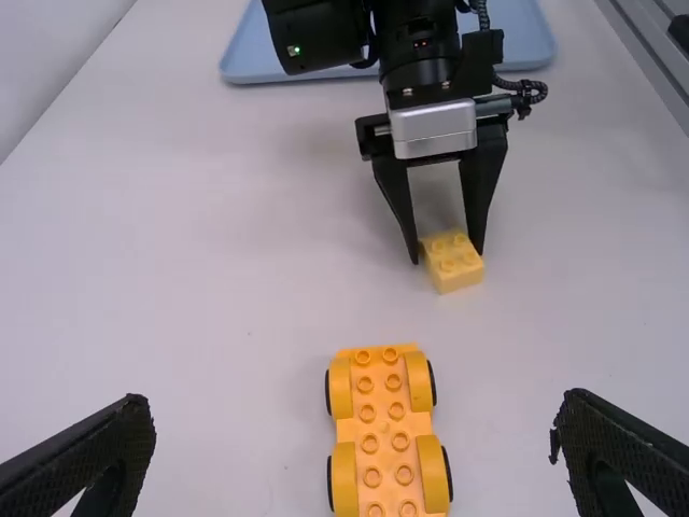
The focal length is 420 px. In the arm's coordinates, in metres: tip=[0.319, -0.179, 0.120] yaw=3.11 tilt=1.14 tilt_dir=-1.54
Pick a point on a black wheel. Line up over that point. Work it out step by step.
Black wheel: pixel (450, 489)
Going straight down, the gripper lands at: (398, 509)
Gap right in the image: about 0.026 m
Gap up in the image: about 0.010 m
Image right, in the arm's axes = (cos(yaw), sin(yaw)) = (cos(3.11), sin(3.11)) = (-1.000, 0.032)
Image up, in the arm's axes = (-sin(yaw), cos(yaw)) = (-0.032, -1.000)
Move = gap right * image right + gap up * image up = 0.026 * (-1.000, 0.032) + 0.010 * (-0.032, -1.000) = (-0.026, -0.009) m
Target = tip + move = (0.319, -0.179) + (-0.026, -0.009) = (0.293, -0.188) m
Distance to move = sqrt((-0.026)^2 + (-0.009)^2) = 0.028 m
Lined up before moving (within 0.02 m)? 0.028 >= 0.02, so no
